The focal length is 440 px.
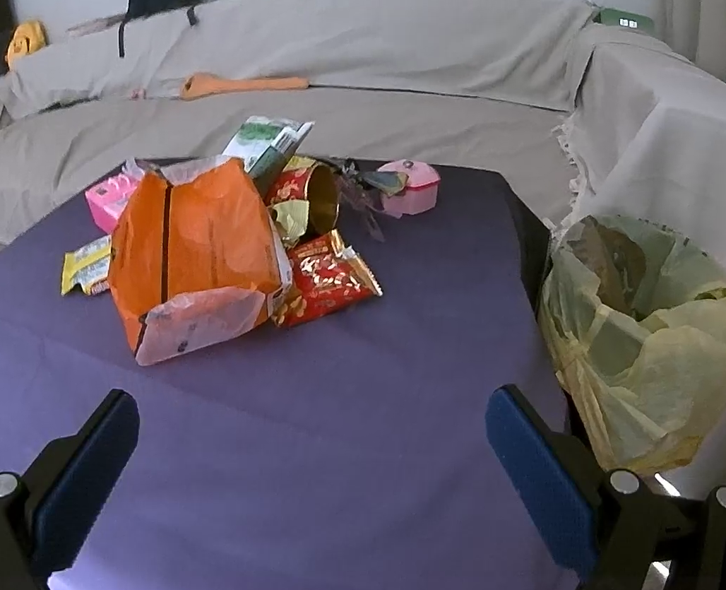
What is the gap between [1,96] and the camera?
1282mm

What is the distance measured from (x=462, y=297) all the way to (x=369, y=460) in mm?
157

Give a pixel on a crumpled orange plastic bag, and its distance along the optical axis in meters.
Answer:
[194, 256], 0.296 meters

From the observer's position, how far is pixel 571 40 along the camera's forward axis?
2.619 feet

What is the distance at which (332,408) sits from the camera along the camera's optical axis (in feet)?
0.824

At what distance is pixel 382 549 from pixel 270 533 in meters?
0.055

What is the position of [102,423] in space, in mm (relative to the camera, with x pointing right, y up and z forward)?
(-57, -29, 81)

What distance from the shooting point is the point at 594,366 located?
1.028 ft

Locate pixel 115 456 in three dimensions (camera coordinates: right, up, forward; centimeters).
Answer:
(-5.7, -3.9, 8.5)

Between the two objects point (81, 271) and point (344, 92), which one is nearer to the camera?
point (81, 271)

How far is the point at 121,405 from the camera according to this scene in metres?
0.090

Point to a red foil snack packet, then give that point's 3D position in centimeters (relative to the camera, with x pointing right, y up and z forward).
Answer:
(330, 280), at (-2.4, 1.0, 32.0)

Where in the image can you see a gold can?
(318,196)

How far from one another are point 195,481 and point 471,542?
5.81 inches

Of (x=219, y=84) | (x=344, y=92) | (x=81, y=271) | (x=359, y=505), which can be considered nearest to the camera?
(x=359, y=505)

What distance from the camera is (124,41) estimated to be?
1.126 metres

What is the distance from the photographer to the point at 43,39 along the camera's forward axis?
1.386 m

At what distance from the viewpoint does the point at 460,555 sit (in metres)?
0.179

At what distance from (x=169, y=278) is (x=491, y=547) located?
260mm

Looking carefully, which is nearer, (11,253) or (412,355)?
(412,355)
